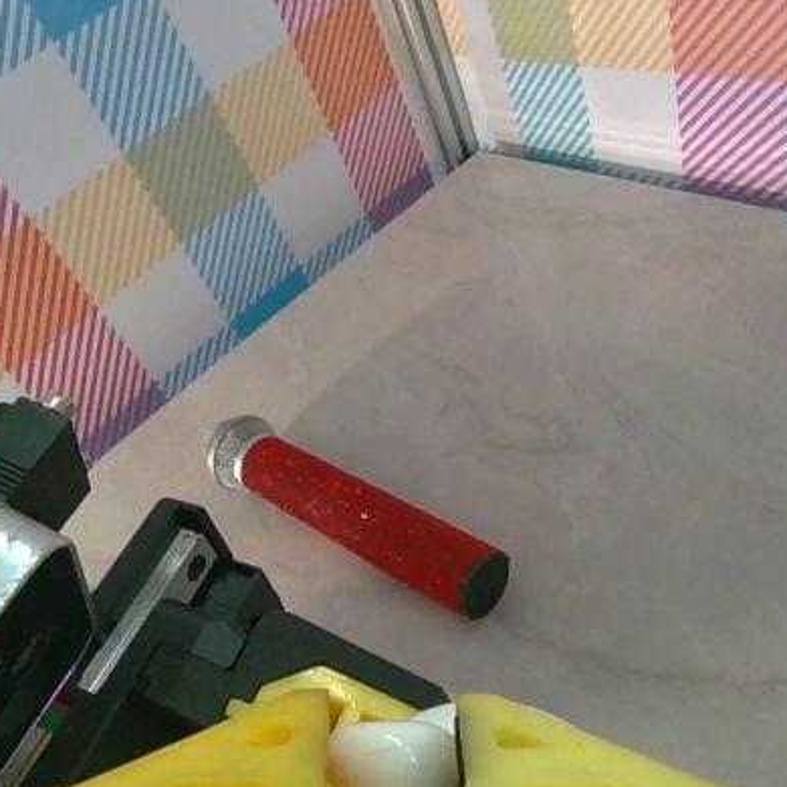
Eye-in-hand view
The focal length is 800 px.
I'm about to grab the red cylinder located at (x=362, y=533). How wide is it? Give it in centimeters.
~3.9 centimeters.
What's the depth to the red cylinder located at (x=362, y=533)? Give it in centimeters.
~43.6 centimeters.
